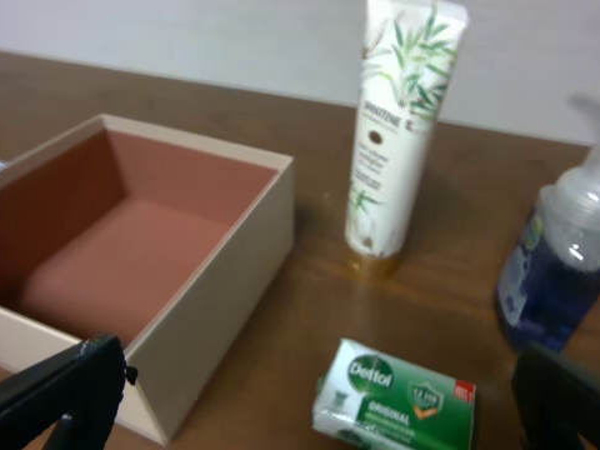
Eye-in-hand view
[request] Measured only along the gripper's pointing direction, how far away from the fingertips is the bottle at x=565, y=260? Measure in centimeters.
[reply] 13.5 centimeters or so.
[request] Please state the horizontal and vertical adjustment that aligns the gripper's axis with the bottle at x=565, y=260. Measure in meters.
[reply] You'd move 0.147 meters right and 0.047 meters down.
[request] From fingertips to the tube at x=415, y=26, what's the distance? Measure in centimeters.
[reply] That's about 20.2 centimeters.
